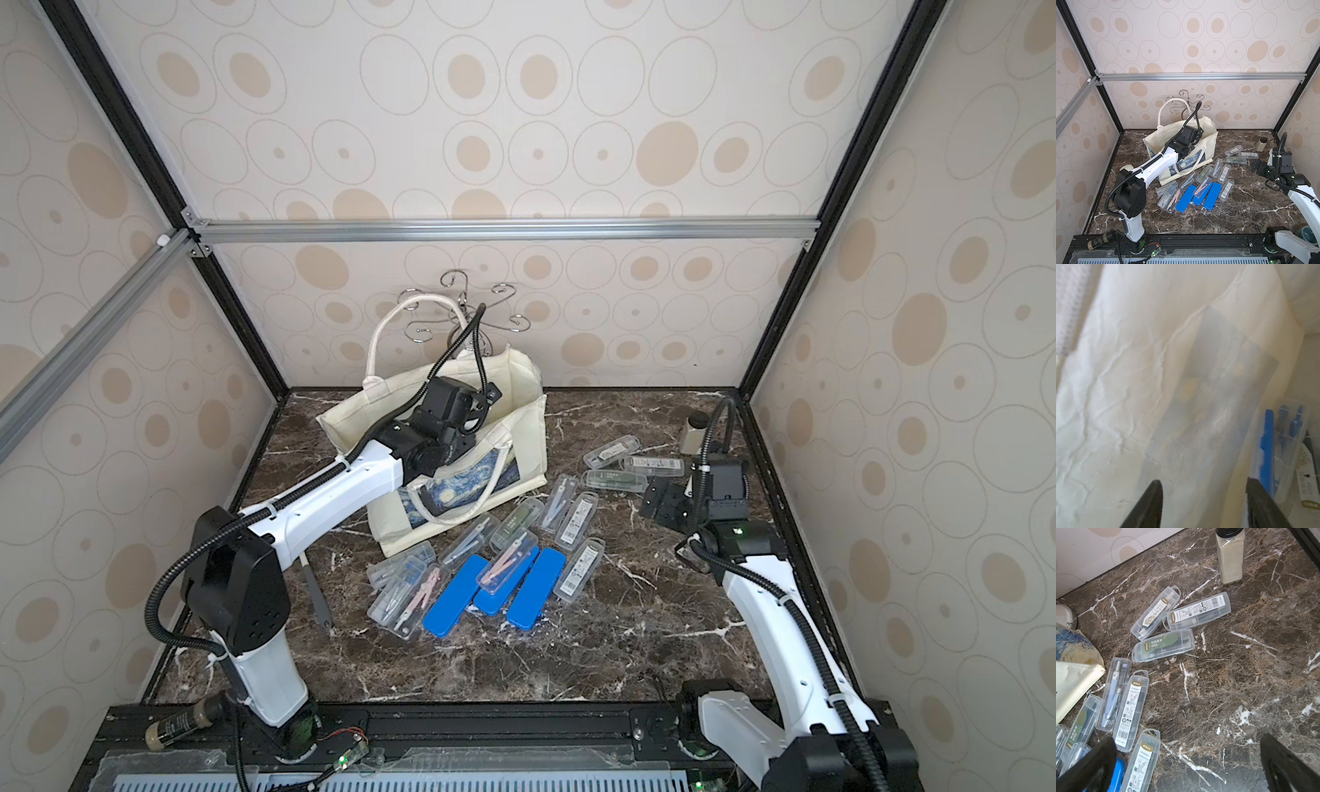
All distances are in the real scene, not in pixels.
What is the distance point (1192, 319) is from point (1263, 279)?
0.067 meters

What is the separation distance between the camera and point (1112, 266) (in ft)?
0.196

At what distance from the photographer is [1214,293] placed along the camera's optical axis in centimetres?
9.4

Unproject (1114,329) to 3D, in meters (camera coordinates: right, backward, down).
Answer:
(-0.028, -0.071, -0.025)

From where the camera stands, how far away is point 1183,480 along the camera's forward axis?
0.485ft

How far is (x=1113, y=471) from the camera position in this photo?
101 mm

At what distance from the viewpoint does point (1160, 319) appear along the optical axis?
0.265 ft

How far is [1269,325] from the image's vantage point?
0.145m

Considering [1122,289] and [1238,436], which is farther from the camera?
[1238,436]

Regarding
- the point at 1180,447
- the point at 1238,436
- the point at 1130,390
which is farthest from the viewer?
the point at 1238,436

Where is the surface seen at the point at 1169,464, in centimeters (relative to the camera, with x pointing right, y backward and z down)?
(-1.3, -13.0, 4.7)

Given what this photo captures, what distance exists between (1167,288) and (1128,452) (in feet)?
0.270

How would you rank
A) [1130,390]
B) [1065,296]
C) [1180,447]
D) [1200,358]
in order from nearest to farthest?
[1065,296] → [1130,390] → [1200,358] → [1180,447]

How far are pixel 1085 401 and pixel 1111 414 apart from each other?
0.013 m

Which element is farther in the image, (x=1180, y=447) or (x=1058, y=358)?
(x=1180, y=447)

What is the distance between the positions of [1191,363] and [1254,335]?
6.6 cm

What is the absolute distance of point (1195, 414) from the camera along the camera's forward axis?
0.420 feet

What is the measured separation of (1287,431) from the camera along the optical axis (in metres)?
0.226

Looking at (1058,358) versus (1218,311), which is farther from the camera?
(1218,311)

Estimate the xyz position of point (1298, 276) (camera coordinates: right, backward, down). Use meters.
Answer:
(0.089, -0.129, -0.090)

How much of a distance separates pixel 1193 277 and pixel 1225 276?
0.024 m

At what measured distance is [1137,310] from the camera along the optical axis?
0.073 metres
